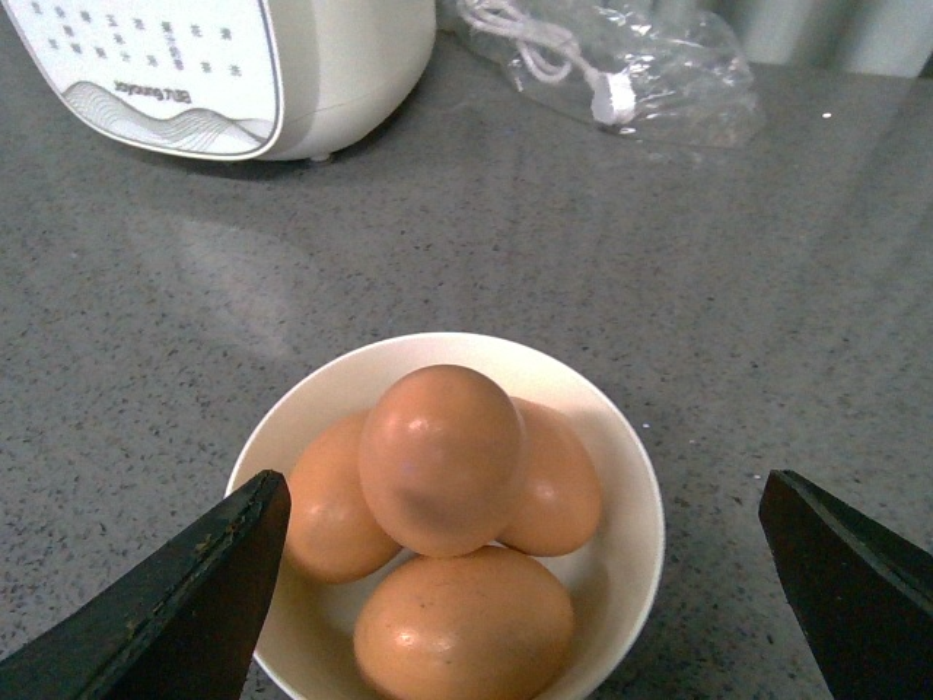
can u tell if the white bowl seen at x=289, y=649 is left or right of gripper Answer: It's left for the white bowl seen at x=289, y=649.
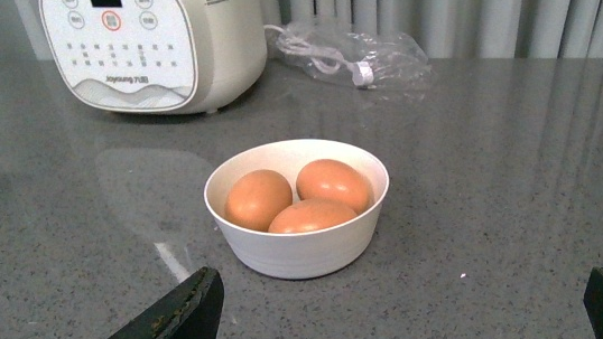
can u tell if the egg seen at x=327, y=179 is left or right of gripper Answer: It's left for the egg seen at x=327, y=179.
